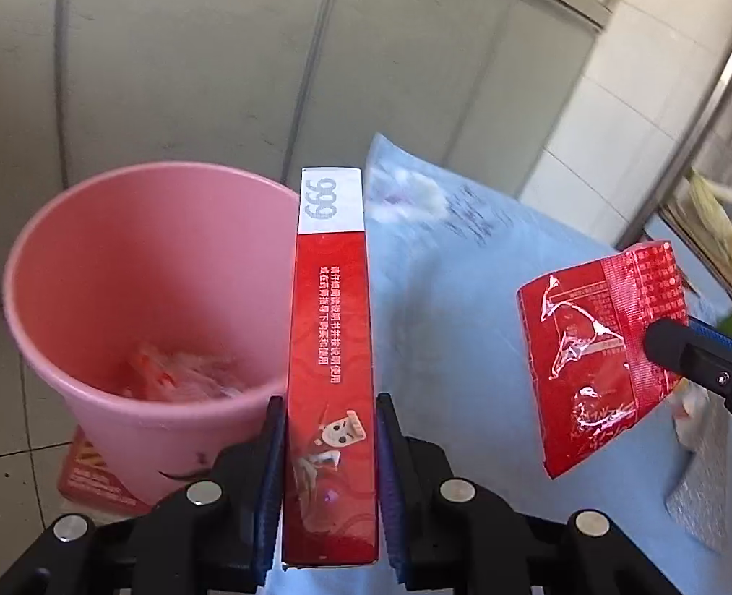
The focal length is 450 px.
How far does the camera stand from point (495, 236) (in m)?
0.384

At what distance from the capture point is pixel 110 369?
36.1 cm

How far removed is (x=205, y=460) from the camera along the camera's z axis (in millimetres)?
244

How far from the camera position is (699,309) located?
0.432 m

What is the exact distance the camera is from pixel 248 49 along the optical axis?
0.582 metres

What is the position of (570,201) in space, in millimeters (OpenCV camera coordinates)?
(576, -267, 1138)

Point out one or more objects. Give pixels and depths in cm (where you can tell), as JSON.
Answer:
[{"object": "pink bucket", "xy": [148, 270], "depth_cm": 35.4}, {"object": "silver packet", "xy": [701, 487]}, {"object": "red packet", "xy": [94, 476], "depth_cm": 34.2}]

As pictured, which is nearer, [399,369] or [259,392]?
[259,392]

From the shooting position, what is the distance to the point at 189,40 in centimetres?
52.3

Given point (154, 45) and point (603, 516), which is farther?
point (154, 45)

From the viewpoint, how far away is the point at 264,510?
79mm

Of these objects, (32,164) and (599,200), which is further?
(599,200)

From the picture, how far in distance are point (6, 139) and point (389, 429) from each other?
0.683m

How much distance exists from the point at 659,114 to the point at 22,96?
127.5cm

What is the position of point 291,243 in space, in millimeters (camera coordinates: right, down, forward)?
(-56, -41, 331)

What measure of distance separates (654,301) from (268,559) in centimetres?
16.9

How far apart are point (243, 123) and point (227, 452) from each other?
27.11 inches

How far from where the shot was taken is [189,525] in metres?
0.067
